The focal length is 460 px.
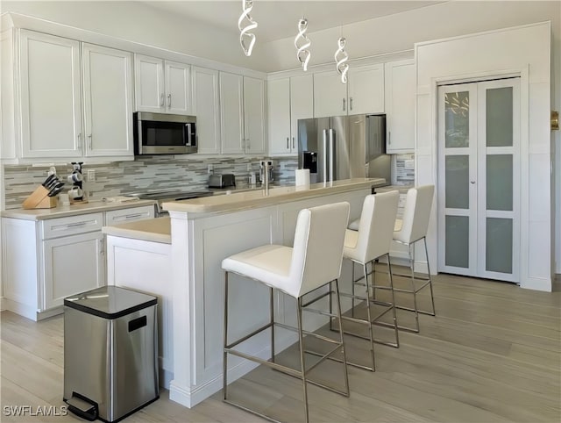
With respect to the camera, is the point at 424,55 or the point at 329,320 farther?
the point at 424,55

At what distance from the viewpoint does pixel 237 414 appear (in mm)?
2281

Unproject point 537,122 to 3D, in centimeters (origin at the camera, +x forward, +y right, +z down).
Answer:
(420, 237, -82)

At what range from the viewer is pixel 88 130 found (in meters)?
4.13

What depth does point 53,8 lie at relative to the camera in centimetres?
406

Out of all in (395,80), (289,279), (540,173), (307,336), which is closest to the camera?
(289,279)

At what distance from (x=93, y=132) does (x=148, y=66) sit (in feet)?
3.15

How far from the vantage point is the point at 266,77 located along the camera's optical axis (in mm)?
6293

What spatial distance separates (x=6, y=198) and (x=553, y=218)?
5157mm

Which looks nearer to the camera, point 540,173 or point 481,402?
point 481,402

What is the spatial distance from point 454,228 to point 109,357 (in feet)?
12.3

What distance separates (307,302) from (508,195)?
251cm

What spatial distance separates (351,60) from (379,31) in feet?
1.67

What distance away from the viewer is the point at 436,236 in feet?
15.8

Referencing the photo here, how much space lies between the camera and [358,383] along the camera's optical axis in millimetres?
2586

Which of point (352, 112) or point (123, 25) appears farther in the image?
point (352, 112)

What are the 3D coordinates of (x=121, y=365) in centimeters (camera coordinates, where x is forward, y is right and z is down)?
(222, -78, 75)

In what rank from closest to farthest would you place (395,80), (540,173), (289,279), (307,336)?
(289,279) → (307,336) → (540,173) → (395,80)

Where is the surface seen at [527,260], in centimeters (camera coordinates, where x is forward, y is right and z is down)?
(434, 235, 46)

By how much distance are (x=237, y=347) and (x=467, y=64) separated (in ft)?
11.7

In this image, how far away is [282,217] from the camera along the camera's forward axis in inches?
116

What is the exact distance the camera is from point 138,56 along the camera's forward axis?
453cm

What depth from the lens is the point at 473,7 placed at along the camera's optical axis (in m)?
4.88
